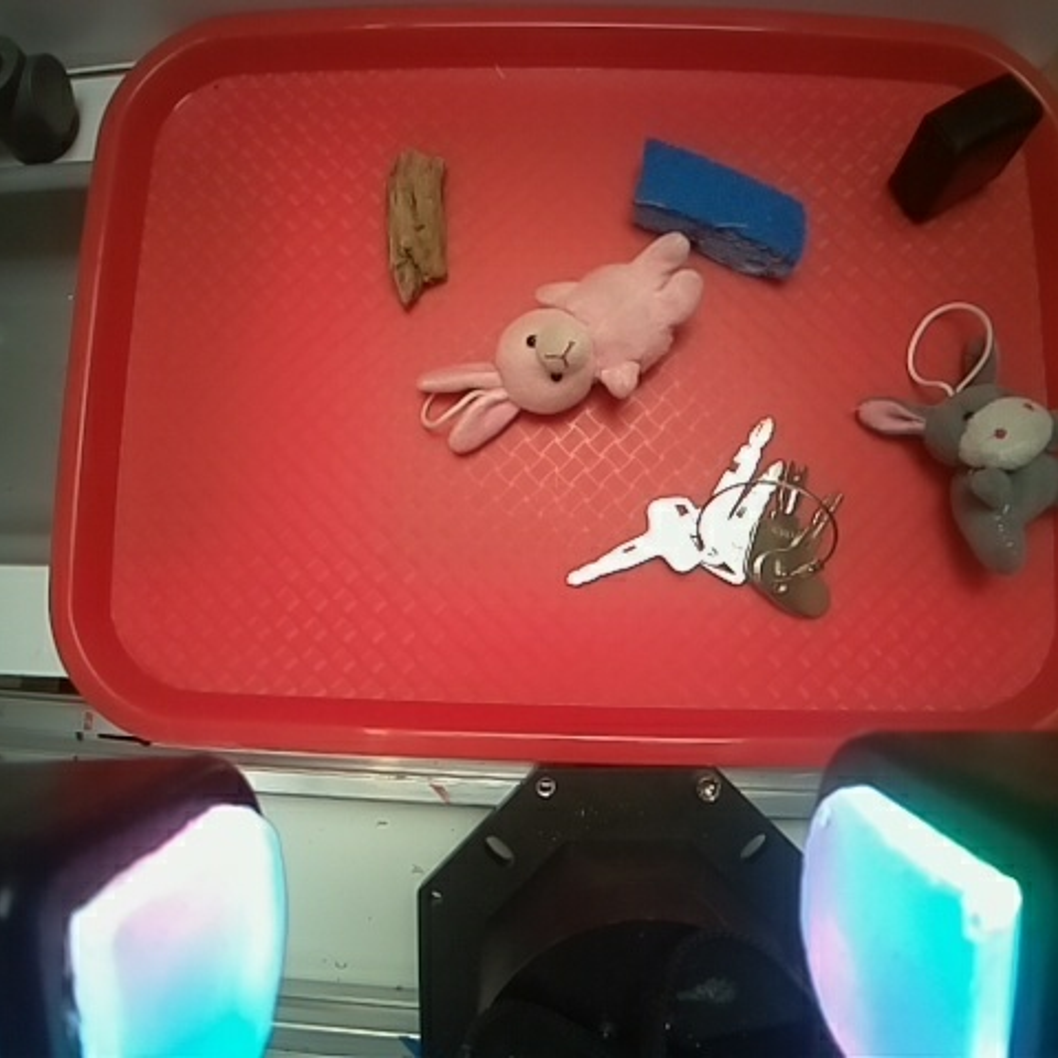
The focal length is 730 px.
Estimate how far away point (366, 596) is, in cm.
28.1
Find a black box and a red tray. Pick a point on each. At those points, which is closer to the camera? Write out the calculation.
Black box: pixel (964, 148), depth ~ 24.6 cm
Red tray: pixel (184, 660), depth ~ 28.1 cm
Comparison: 24.6 < 28.1
Closer to the camera: black box
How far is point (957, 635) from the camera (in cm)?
27.2
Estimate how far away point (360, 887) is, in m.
0.278
